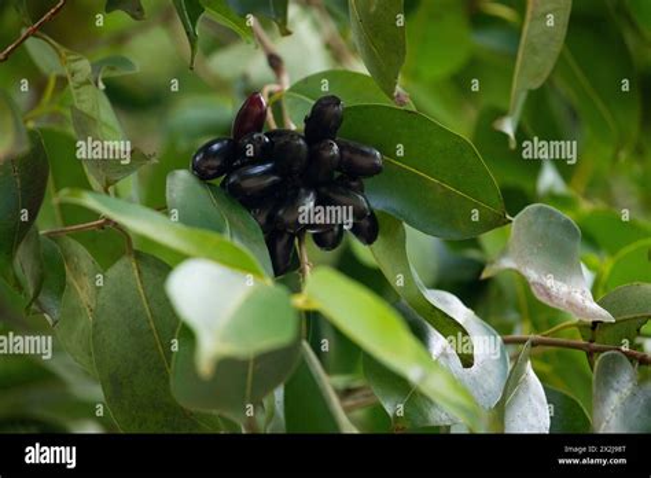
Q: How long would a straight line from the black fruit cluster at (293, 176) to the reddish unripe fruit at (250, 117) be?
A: 0.034 metres.
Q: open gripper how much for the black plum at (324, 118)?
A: 0.013 metres.
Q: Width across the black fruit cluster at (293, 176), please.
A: 0.073 metres.
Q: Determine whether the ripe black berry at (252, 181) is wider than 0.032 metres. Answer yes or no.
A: No.
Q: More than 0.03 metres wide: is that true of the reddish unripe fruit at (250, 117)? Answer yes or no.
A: No.
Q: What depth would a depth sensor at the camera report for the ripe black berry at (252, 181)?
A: 0.663 metres.
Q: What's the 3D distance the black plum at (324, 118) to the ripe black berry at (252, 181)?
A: 0.044 metres.
